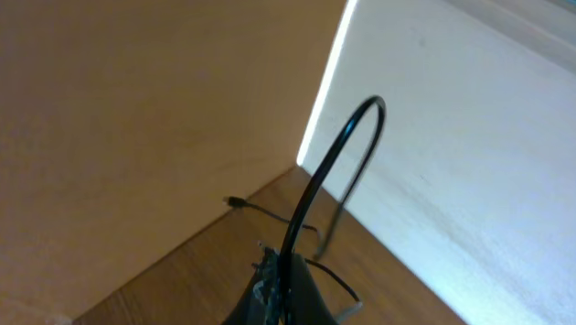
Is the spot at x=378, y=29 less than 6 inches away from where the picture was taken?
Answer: no
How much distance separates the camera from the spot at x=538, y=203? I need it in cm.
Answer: 31.6 centimetres
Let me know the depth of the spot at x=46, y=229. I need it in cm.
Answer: 26.4 centimetres
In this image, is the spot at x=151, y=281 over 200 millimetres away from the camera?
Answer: yes
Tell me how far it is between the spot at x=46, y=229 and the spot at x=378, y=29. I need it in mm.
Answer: 403 millimetres
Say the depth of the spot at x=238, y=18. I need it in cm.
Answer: 26.6 centimetres
